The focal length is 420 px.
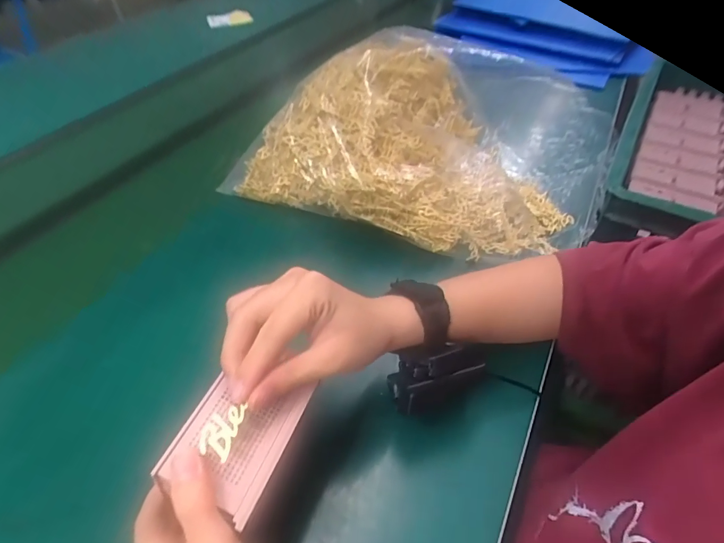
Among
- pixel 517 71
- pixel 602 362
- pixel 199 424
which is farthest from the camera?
pixel 517 71

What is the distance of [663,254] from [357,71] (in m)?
0.367

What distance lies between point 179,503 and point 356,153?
0.376m

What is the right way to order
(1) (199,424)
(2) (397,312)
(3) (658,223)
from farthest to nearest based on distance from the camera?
(3) (658,223) > (2) (397,312) > (1) (199,424)

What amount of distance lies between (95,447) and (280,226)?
311mm

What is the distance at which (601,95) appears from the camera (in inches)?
31.55

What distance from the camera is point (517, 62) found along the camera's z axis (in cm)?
51.3

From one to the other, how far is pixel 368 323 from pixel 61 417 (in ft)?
0.927

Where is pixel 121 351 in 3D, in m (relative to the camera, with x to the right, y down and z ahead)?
(-0.224, 0.075, 0.390)

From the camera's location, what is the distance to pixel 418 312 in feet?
0.975

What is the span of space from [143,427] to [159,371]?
0.050 meters

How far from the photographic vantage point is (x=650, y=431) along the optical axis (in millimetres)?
263

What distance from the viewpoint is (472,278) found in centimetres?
35.7

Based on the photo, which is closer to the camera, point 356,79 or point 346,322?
point 346,322

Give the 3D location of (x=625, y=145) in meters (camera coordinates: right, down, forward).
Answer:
(0.327, -0.156, 0.519)

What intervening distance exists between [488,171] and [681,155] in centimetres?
32.4

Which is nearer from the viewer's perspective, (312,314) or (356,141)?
(312,314)

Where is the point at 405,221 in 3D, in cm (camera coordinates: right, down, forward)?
(4.9, -5.7, 47.7)

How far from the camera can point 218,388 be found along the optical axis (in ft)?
0.792

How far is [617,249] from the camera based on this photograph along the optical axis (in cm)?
34.2

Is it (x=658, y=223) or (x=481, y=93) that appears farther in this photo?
(x=481, y=93)

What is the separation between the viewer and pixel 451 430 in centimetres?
35.8

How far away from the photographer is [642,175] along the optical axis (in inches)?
22.55
